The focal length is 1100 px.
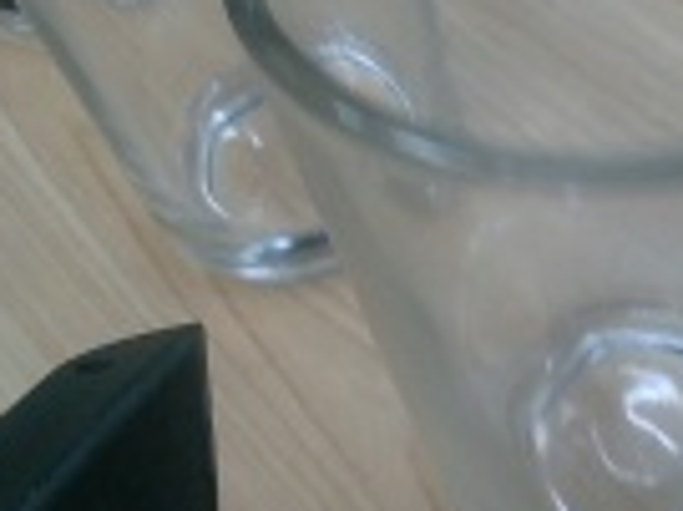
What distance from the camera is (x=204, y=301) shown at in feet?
0.69

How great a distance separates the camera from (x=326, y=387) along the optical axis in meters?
0.19

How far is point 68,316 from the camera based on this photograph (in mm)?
217

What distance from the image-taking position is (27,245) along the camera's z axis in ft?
0.76

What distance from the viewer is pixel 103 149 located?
0.796 ft

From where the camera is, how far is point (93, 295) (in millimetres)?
219

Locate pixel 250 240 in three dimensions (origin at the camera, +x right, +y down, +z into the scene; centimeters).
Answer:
(-1.5, -0.2, 20.2)

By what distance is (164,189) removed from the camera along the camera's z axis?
0.637 ft

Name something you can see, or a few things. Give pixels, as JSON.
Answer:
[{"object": "clear round glass", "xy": [645, 194]}]

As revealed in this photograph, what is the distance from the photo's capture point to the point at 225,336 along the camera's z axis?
20.6 centimetres
